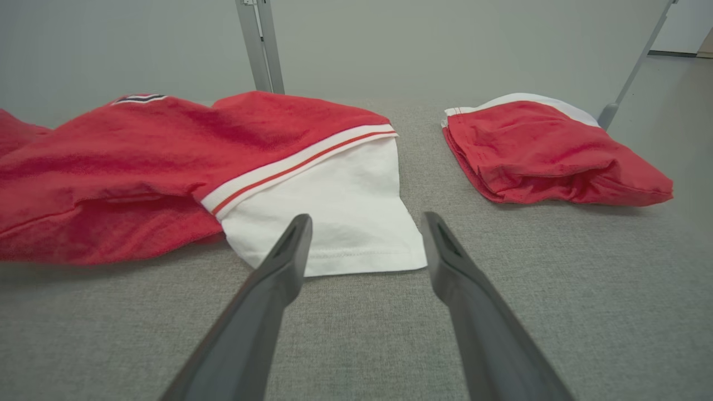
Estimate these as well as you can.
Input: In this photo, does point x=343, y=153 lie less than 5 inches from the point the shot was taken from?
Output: No.
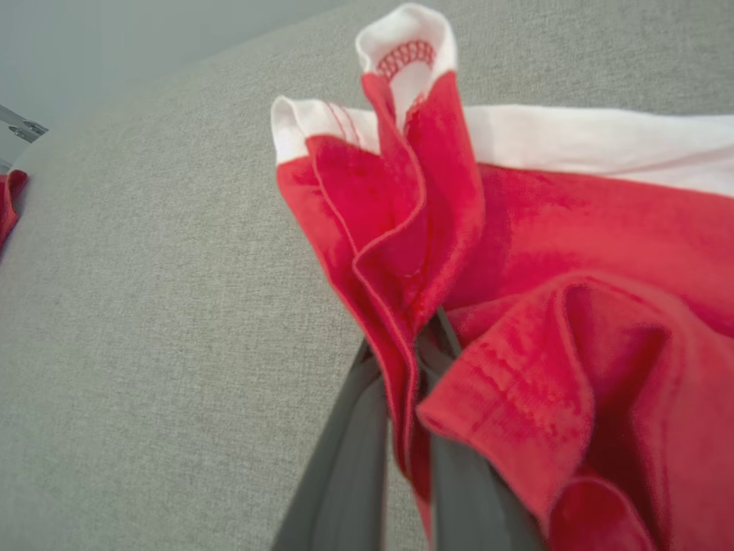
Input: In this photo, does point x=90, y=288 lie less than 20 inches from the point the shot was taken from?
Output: Yes.
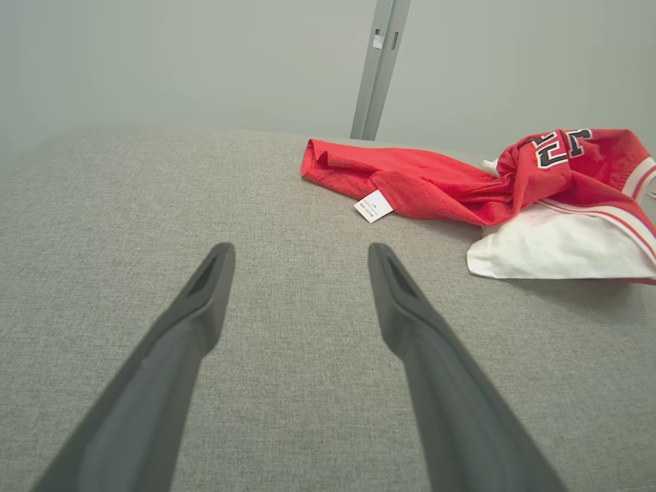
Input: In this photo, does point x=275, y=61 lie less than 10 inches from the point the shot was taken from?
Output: No.
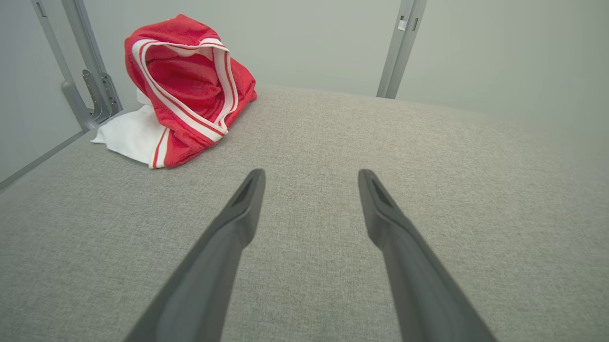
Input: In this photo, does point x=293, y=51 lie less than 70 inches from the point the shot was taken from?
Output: Yes.
